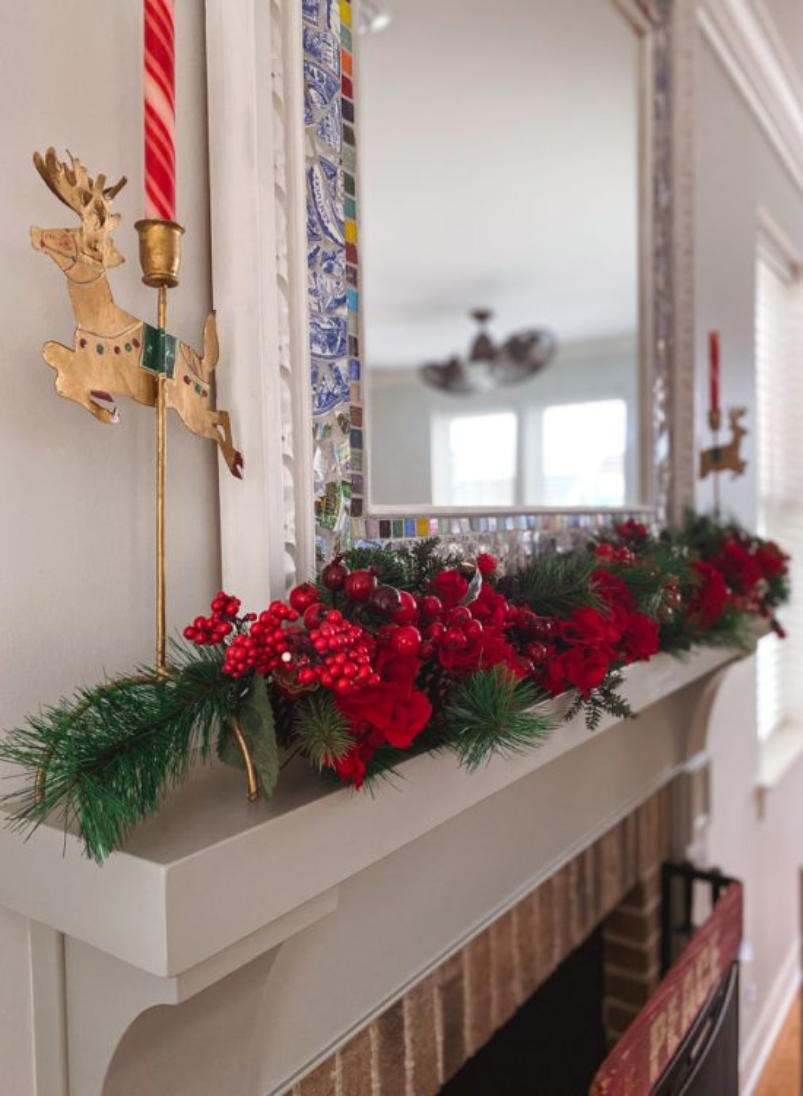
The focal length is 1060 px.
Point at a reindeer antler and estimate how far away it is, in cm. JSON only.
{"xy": [76, 184], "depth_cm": 68.6}
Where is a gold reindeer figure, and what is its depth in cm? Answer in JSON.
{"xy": [116, 329], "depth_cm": 71.0}
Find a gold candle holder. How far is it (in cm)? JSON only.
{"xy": [161, 281], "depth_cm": 71.9}
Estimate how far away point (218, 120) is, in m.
0.827
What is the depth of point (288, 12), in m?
0.847
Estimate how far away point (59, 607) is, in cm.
74.5
